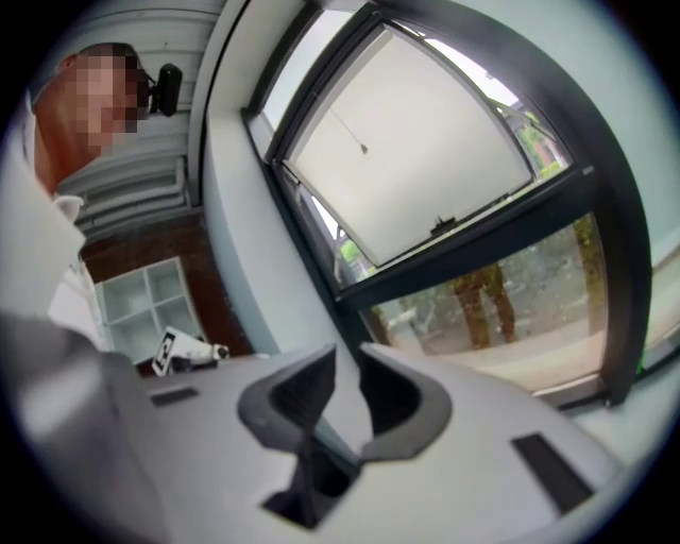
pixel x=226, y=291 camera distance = 136.3 centimeters.
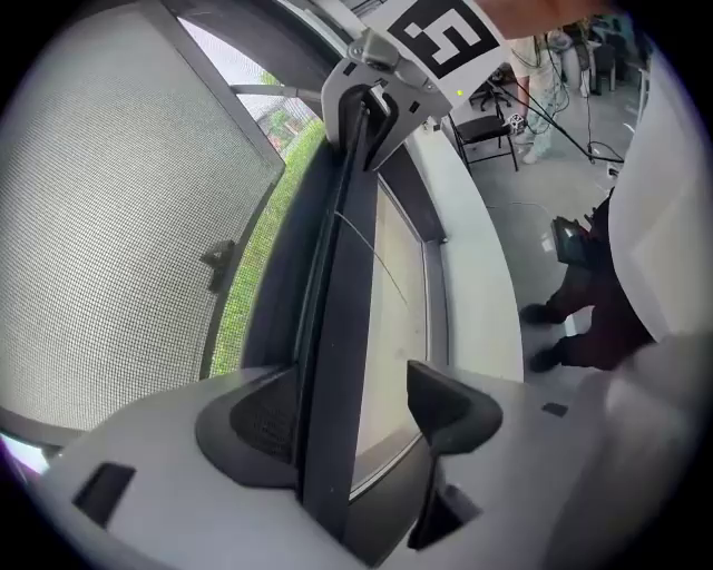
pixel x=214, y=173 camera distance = 29.0 centimeters.
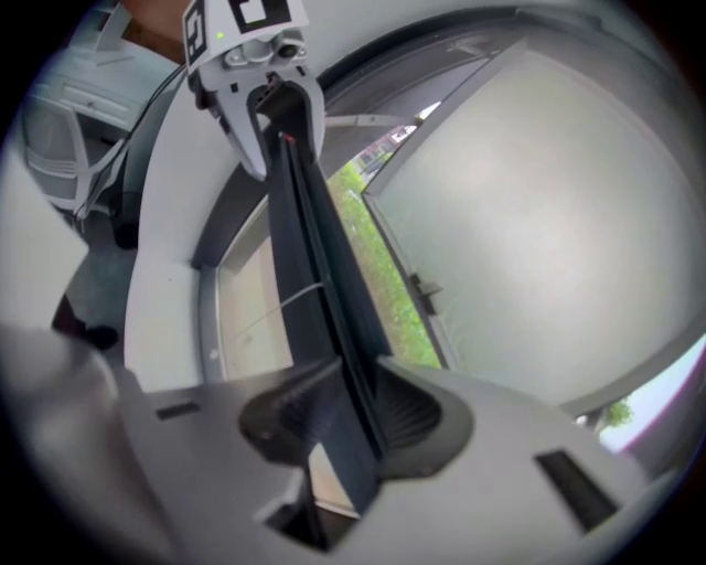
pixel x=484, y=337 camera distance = 30.3 centimeters.
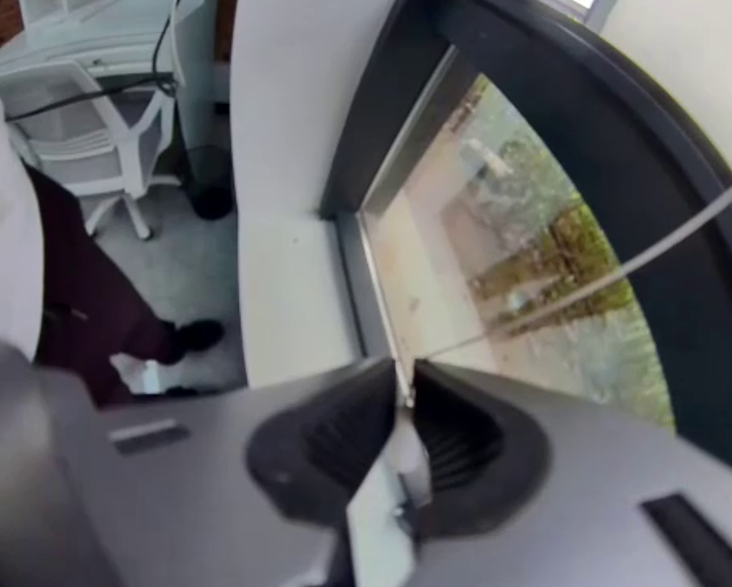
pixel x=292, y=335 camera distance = 64.3 centimeters.
